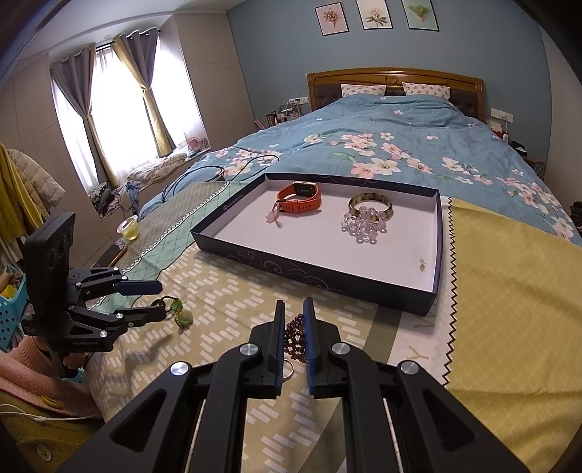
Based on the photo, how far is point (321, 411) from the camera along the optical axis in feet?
0.416

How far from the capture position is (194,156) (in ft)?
7.057

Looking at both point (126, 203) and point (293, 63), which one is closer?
point (126, 203)

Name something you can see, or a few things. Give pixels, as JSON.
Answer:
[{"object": "purple bead bracelet", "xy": [295, 338]}, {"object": "silver ring", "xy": [287, 368]}, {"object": "black cable", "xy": [218, 169]}]

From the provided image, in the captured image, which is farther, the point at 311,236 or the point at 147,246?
the point at 147,246

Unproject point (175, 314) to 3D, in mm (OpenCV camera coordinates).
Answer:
(-121, 65, 202)

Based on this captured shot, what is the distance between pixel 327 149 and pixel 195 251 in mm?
524

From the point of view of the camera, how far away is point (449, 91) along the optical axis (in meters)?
1.166

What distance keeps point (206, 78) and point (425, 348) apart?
113.91 inches

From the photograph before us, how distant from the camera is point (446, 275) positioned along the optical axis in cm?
18.7

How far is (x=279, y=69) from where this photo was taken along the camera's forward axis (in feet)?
6.510

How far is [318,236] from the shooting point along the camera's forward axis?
0.894ft

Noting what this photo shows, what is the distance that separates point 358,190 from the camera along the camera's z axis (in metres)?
0.319

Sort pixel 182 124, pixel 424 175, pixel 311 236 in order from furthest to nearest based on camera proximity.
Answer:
pixel 182 124
pixel 424 175
pixel 311 236

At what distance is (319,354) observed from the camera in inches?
3.00

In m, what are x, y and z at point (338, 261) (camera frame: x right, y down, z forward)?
(0.050, 0.010, 0.235)

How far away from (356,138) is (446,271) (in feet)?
2.276

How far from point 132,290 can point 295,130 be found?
1188 millimetres
